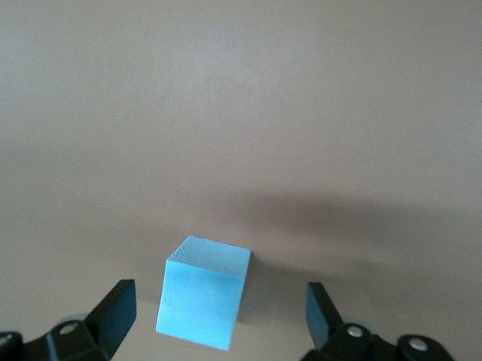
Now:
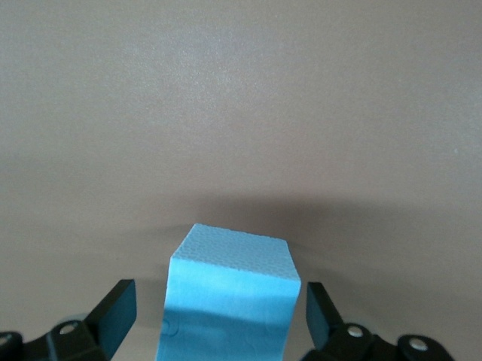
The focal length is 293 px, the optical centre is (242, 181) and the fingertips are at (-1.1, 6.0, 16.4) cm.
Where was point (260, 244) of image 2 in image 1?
[230, 252]
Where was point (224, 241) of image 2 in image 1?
[205, 250]
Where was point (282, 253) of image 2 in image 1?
[242, 259]
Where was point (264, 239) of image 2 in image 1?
[234, 248]
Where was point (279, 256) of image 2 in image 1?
[238, 261]
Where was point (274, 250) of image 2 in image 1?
[238, 257]
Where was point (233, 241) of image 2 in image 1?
[212, 249]
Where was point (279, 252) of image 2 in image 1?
[240, 258]
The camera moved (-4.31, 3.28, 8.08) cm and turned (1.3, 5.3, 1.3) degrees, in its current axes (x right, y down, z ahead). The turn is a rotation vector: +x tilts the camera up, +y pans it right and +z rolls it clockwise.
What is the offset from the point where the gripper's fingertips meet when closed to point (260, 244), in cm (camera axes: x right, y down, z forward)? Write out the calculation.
Same point in image 1: (230, 252)
Lens distortion: small
Without the rotation = (230, 252) rotated by (-1.3, -5.3, -1.3) degrees = (204, 260)
Disparity in x = 204 - 260 = -56 px
Pixels from centre = 204 - 242 = -38 px
Depth = (focal length * move right - pixels from centre * move ahead) / disparity = (293 * (-4.31) - (-38) * 8.08) / (-56) = (-1262.83 - (-307.04)) / (-56) = -955.79 / (-56) = 17.1 cm
Right of the camera = (x - centre x) * depth / focal length = (260 - 242) * 17.1 / 293 = 1.1 cm
Down from the camera = (y - centre y) * depth / focal length = (244 - 181) * 17.1 / 293 = 3.7 cm
From the fingertips = (right, down, depth) - fingertips = (1.1, 3.7, 17.1) - (-1.1, 6.0, 16.4) = (2.2, -2.3, 0.7) cm
Between the fingers? no
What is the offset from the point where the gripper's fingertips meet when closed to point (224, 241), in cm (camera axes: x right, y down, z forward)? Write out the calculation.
Same point in image 1: (205, 250)
Lens distortion: small
Without the rotation = (205, 250) rotated by (-1.3, -5.3, -1.3) degrees = (178, 259)
Disparity in x = 178 - 224 = -46 px
Pixels from centre = 178 - 242 = -64 px
Depth = (focal length * move right - pixels from centre * move ahead) / disparity = (293 * (-4.31) - (-64) * 8.08) / (-46) = (-1262.83 - (-517.12)) / (-46) = -745.71 / (-46) = 16.2 cm
Right of the camera = (x - centre x) * depth / focal length = (224 - 242) * 16.2 / 293 = -1.0 cm
Down from the camera = (y - centre y) * depth / focal length = (241 - 181) * 16.2 / 293 = 3.3 cm
From the fingertips = (right, down, depth) - fingertips = (-1.0, 3.3, 16.2) - (-1.1, 6.0, 16.4) = (0.1, -2.7, -0.2) cm
Between the fingers? no
